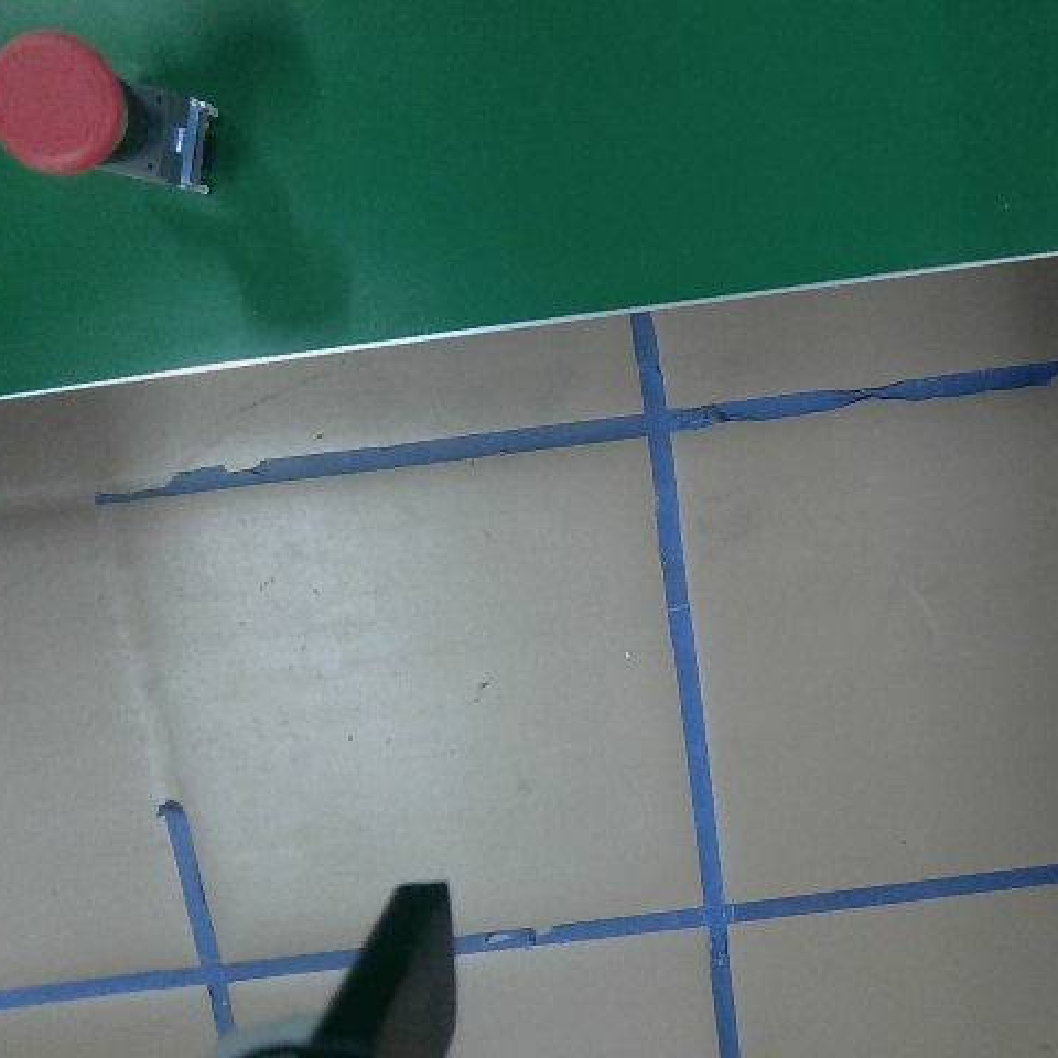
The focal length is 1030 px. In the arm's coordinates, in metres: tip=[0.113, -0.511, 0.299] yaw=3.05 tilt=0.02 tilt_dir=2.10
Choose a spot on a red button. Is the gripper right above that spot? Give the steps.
Red button: pixel (56, 111)
Where the gripper would land: (700, 569)
Offset right in the picture: about -0.186 m
Offset up in the picture: about 0.165 m
Picture right, in the arm's axes = (cos(yaw), sin(yaw)) = (cos(3.05), sin(3.05)) = (-0.996, 0.091)
Picture up, in the arm's axes = (-sin(yaw), cos(yaw)) = (-0.091, -0.996)
Move = offset right * picture right + offset up * picture up = -0.186 * (-0.996, 0.091) + 0.165 * (-0.091, -0.996) = (0.170, -0.181) m
New position = tip + move = (0.113, -0.511) + (0.170, -0.181) = (0.283, -0.692) m
Distance to move = sqrt(0.170^2 + (-0.181)^2) = 0.248 m
Lined up (within 0.02 m)? 0.248 >= 0.02, so no
